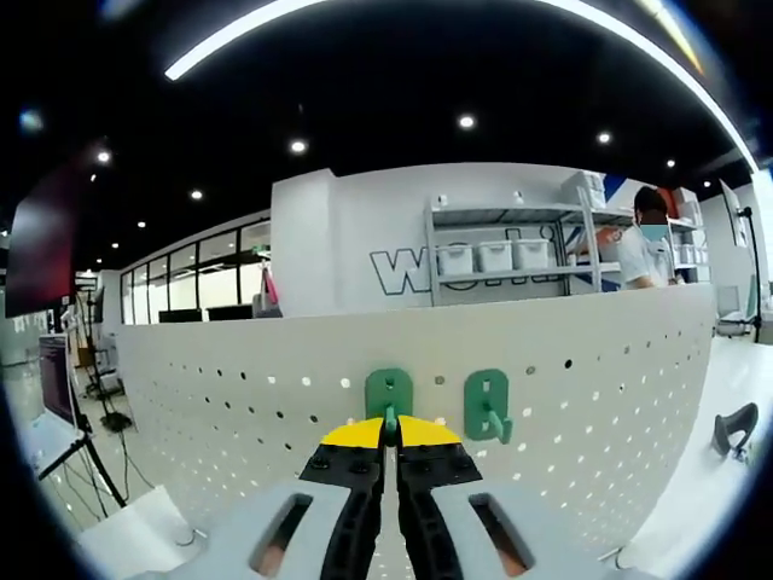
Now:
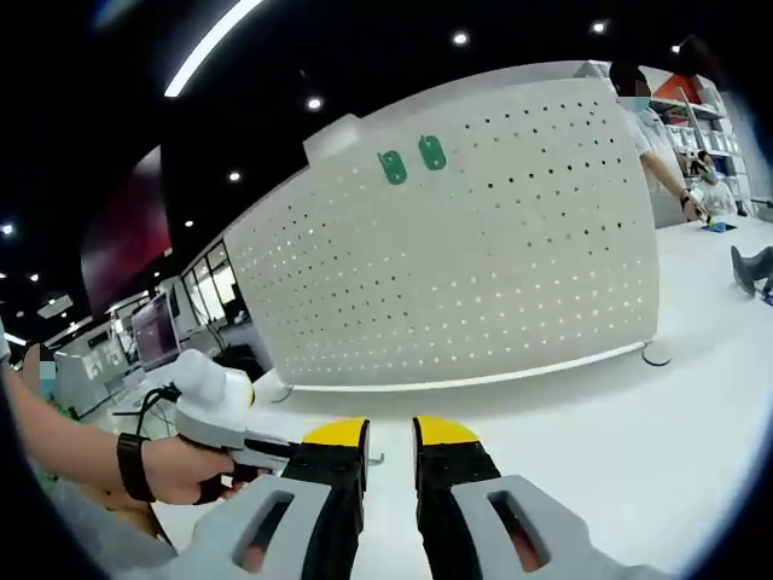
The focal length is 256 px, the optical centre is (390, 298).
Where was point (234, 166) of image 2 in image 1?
[200, 184]
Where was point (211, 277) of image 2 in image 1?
[147, 286]
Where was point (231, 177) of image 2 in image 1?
[193, 194]
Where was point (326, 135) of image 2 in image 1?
[298, 185]
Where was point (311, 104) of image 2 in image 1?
[294, 146]
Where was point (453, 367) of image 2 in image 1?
out of view
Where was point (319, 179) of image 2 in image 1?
[233, 357]
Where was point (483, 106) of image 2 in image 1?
[606, 328]
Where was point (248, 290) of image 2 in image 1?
[139, 420]
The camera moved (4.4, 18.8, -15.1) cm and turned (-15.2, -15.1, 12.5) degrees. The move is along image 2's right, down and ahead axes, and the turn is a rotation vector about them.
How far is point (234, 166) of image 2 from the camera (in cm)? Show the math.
Same point in image 1: (200, 184)
Lens distortion: too large to triangulate
Estimated depth ~ 288.4 cm
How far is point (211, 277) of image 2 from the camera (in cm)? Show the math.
Same point in image 1: (147, 286)
Lens distortion: too large to triangulate
Estimated depth ~ 493.2 cm
